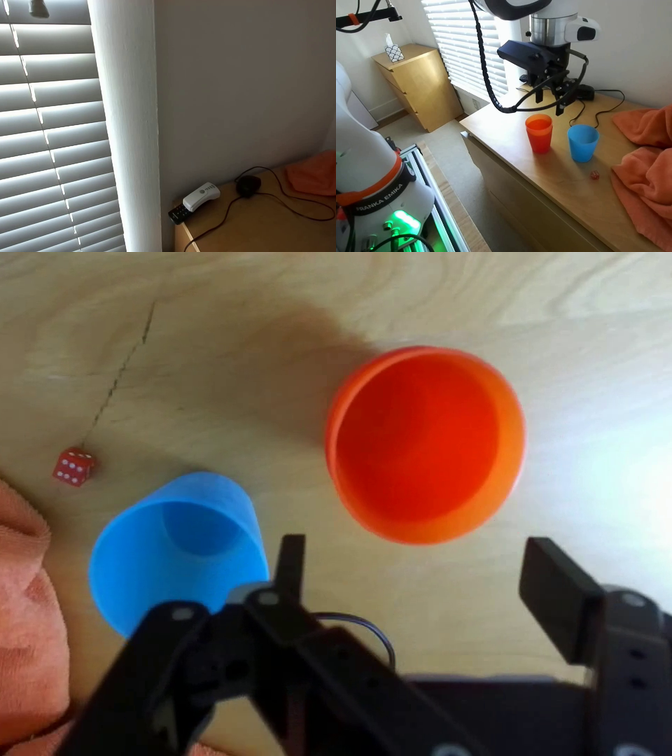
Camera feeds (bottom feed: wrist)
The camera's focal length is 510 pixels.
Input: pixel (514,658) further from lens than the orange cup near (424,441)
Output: yes
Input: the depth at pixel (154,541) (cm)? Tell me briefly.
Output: In camera coordinates, pixel (154,541) has a depth of 28.2 centimetres.
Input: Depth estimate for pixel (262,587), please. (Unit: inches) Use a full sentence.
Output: In this image, the depth of pixel (262,587) is roughly 4.9 inches.
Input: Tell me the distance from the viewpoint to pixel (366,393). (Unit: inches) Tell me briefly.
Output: In camera coordinates, pixel (366,393) has a depth of 11.2 inches.
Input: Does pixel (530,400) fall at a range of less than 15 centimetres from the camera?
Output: no
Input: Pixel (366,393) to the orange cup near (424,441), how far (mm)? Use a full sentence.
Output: In the real scene, pixel (366,393) and the orange cup near (424,441) are separated by 42 millimetres, point to point.
